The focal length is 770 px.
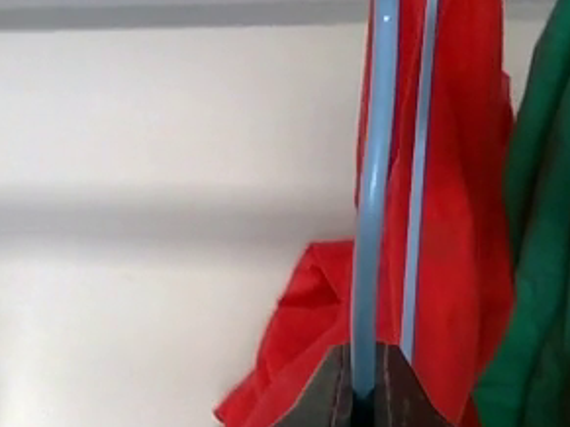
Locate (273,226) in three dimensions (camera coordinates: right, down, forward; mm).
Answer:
(-8, 10, 585)

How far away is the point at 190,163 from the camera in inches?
24.34

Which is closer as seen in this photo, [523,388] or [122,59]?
[523,388]

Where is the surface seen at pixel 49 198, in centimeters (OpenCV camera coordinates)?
(-18.4, -1.0, 63.0)

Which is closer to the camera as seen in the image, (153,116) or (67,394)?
(67,394)

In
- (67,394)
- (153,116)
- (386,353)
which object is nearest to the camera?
(386,353)

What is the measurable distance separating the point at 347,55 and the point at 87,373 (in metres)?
0.319

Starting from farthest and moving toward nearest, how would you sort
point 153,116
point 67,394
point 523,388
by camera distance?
1. point 153,116
2. point 67,394
3. point 523,388

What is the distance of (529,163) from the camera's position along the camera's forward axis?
39.2cm

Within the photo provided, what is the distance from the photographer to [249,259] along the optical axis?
0.578 metres

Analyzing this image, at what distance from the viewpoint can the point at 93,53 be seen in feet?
2.221

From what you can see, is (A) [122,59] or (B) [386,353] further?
(A) [122,59]

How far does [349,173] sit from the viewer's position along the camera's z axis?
0.589 meters

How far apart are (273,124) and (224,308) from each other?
0.154 m

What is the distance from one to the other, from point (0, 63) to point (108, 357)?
0.285 metres

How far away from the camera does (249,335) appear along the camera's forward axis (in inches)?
21.83

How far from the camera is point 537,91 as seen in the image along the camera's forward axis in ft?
1.166

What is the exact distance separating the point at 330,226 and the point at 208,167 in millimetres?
110

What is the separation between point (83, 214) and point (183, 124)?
10.6 centimetres

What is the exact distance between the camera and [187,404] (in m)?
0.544

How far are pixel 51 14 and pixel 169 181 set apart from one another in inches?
8.01

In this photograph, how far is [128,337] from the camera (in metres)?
0.572

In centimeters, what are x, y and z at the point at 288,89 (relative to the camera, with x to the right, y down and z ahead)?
(0.5, -9.9, 62.8)
